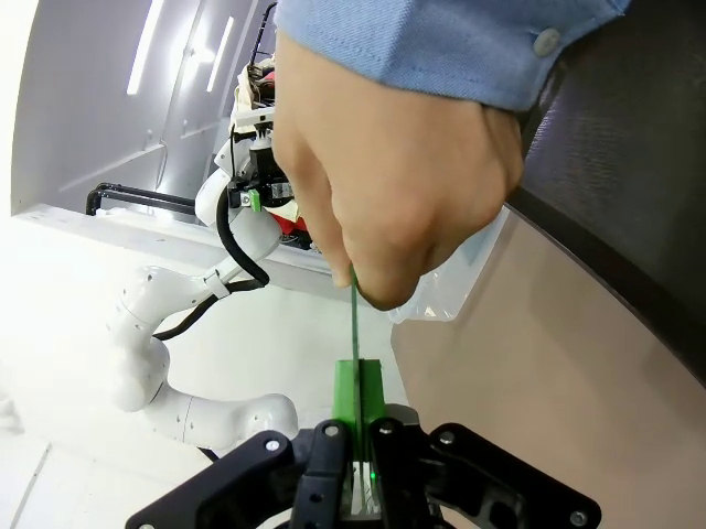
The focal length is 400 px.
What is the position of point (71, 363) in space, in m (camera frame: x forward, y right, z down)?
(1.891, -1.662, 0.523)

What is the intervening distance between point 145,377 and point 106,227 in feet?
4.639

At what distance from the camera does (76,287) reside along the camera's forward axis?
1700mm

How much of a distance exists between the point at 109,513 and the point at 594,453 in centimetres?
305.8

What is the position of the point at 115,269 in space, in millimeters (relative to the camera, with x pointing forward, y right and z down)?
(1684, -1147, -23)

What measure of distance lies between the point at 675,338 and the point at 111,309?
0.829 metres

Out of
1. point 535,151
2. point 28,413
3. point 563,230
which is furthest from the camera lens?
point 28,413

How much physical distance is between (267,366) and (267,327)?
0.783 feet

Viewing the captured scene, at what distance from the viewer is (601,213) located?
0.342 meters

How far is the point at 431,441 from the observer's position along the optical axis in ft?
0.349

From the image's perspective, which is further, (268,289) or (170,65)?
(170,65)

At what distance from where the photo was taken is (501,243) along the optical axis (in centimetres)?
53.3

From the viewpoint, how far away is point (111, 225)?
5.821 ft

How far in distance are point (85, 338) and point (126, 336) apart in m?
1.592

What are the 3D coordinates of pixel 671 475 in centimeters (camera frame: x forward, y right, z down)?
(19.9, 23.6, 15.0)

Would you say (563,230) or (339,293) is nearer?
(563,230)

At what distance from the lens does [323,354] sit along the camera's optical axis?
6.492 feet

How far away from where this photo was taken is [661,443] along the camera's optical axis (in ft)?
0.719

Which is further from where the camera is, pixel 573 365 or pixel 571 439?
pixel 573 365

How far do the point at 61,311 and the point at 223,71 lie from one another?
4.167 metres

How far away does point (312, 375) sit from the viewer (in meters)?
2.033

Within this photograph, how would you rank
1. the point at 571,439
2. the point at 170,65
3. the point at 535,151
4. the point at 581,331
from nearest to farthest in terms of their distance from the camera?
the point at 571,439
the point at 581,331
the point at 535,151
the point at 170,65

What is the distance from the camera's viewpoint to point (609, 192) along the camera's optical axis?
1.099ft
